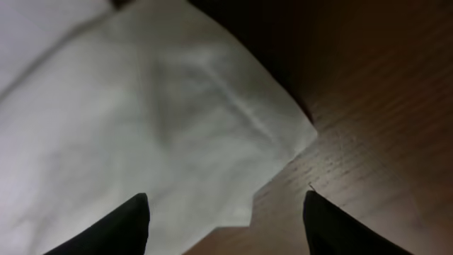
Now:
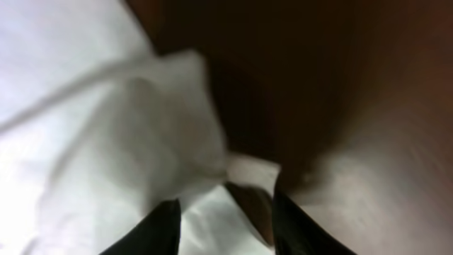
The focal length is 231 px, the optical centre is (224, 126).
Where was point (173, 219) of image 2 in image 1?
on the gripper
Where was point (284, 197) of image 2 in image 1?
on the gripper
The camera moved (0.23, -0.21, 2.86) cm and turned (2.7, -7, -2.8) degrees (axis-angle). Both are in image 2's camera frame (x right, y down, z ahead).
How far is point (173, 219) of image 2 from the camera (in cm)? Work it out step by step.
Same point in image 1: it moves with the camera, so can't triangulate
Depth by eye ≈ 8.1 cm
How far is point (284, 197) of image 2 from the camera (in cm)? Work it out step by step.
Same point in image 1: it moves with the camera, so can't triangulate
Depth by eye ≈ 8.5 cm
